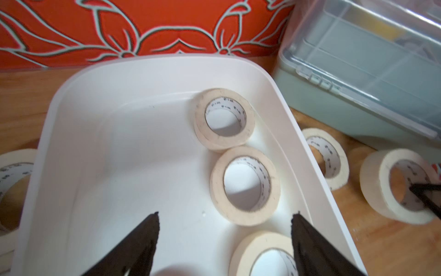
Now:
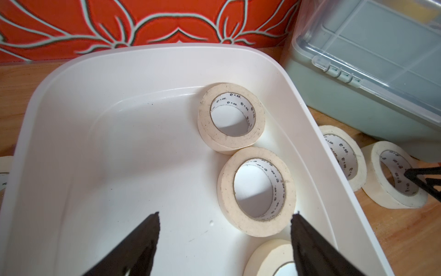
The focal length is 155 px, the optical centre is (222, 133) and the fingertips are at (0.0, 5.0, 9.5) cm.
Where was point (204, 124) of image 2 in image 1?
[199, 125]
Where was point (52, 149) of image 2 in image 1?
[67, 144]
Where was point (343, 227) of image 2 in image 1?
[321, 219]
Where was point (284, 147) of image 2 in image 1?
[271, 147]
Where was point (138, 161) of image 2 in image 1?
[139, 157]
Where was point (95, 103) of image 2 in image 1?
[103, 105]
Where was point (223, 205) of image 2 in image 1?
[214, 197]
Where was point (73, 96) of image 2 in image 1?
[86, 99]
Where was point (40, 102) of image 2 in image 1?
[59, 104]
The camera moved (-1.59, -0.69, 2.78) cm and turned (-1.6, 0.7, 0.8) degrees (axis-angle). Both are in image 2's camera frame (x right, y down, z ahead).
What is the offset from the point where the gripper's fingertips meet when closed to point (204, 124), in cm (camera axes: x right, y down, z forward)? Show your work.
Same point in image 1: (199, 125)
Lens distortion: small
Corrected for the turn = (199, 125) rotated by (1.6, -0.7, -0.8) degrees = (197, 121)
Parallax in x = 197 - 204 = -7 px, too small to triangulate
Depth by eye ≈ 24.3 cm
Right of the camera = (x - centre x) * depth / focal length = (204 - 222) * 24.3 / 155 = -2.8 cm
Down from the camera = (y - centre y) * depth / focal length = (124 - 133) * 24.3 / 155 = -1.4 cm
Offset = (right, down, depth) - fingertips = (-2.8, -1.4, 24.3) - (0.0, 5.0, 9.5) = (-2.8, -6.4, 14.8) cm
If I closed now, would that point be between the fingertips? no
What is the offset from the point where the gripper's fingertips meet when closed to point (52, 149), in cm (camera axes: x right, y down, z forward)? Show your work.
Same point in image 1: (67, 144)
Lens distortion: small
Corrected for the turn = (67, 144) rotated by (1.6, -0.7, -0.8) degrees = (64, 142)
Parallax in x = 64 - 52 = 12 px
Pixels from centre = 64 - 222 = -158 px
Depth = (focal length * move right - pixels from centre * move ahead) / parallax = (155 * (-1.59) - (-158) * 2.78) / 12 = (-246.45 - (-439.24)) / 12 = 192.79 / 12 = 16.1 cm
Right of the camera ≈ -17.9 cm
Down from the camera ≈ 1.5 cm
Offset = (right, down, depth) - fingertips = (-17.9, 1.5, 16.1) - (0.0, 5.0, 9.5) = (-17.9, -3.5, 6.6) cm
If I closed now, would that point be between the fingertips? no
